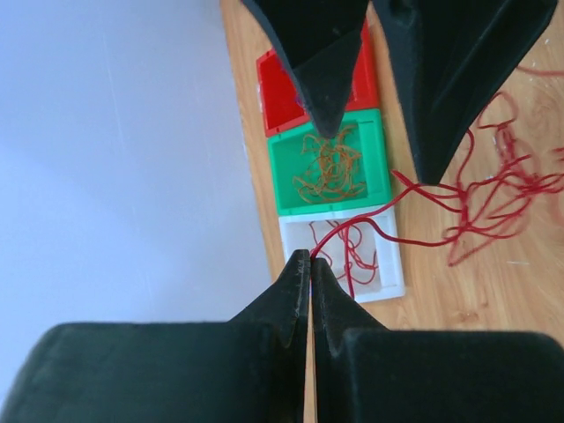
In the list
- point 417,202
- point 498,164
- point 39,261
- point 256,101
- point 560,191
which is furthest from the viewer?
point 256,101

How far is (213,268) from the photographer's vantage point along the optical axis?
0.72 meters

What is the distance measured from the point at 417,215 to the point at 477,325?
0.15 m

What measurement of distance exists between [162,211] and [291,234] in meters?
0.24

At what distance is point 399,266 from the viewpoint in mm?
476

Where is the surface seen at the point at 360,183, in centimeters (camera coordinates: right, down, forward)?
(11.4, -4.0, 53.9)

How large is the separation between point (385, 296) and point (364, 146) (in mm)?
193

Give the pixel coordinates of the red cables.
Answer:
(507, 189)

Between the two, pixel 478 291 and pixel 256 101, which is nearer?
pixel 478 291

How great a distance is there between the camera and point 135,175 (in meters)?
0.67

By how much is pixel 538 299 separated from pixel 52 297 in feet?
2.08

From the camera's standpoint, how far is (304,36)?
196 mm

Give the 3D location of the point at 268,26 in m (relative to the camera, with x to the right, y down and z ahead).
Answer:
(-0.006, -0.092, 0.190)

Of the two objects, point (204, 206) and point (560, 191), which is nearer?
point (560, 191)

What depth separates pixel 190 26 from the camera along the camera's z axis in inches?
29.79

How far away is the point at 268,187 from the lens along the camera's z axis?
74.3 centimetres

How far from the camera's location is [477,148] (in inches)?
15.87

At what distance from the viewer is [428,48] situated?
4.77 inches
